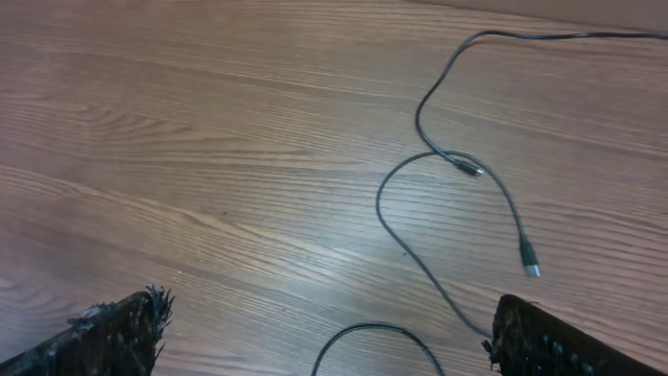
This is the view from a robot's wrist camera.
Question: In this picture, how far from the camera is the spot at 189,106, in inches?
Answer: 20.2

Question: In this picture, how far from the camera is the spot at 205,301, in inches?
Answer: 17.8

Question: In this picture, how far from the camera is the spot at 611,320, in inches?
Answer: 15.3

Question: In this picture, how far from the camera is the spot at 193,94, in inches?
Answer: 20.3

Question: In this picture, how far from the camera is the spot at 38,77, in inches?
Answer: 22.0

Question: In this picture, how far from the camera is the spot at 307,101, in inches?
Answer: 19.2

